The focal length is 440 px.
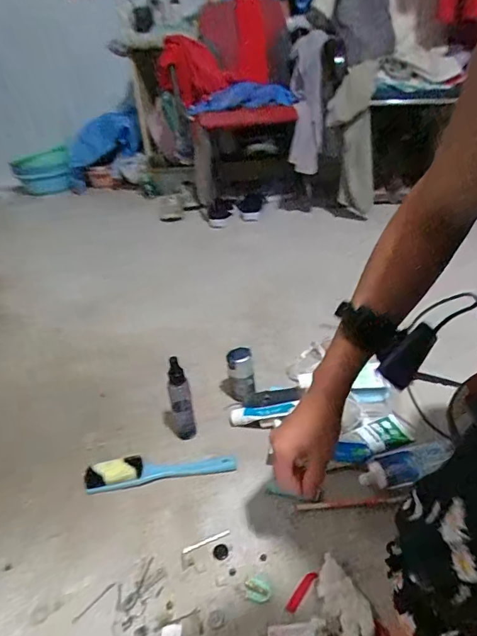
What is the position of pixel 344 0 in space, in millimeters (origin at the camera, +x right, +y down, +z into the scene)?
(408, -1222, 1681)

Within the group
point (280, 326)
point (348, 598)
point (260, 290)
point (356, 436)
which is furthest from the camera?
point (260, 290)

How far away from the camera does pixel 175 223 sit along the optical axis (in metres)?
1.964

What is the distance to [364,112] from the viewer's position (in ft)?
5.070

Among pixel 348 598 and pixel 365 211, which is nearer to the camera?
pixel 348 598

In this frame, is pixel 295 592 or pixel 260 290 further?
pixel 260 290

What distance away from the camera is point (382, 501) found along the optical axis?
0.596 m

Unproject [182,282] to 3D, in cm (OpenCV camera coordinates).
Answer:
(-19.0, -12.1, 150.8)

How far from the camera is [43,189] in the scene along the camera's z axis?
8.571 ft

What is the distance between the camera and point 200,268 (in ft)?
5.109

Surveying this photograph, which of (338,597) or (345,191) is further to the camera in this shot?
(345,191)

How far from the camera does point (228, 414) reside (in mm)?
790

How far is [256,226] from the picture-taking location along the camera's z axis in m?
1.828

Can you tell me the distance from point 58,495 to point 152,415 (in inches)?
8.07

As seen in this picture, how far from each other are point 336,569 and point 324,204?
1.497 meters

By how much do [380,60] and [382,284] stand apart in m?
1.569

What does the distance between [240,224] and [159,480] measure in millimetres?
1290

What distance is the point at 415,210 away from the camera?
1.341 feet

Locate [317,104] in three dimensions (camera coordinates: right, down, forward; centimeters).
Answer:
(29.0, -78.4, 160.3)

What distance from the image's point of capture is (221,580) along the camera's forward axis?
0.533m

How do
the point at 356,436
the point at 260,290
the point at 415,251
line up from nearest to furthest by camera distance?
the point at 415,251 < the point at 356,436 < the point at 260,290

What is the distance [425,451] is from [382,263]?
36.5cm

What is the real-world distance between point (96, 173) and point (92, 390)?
81.69 inches
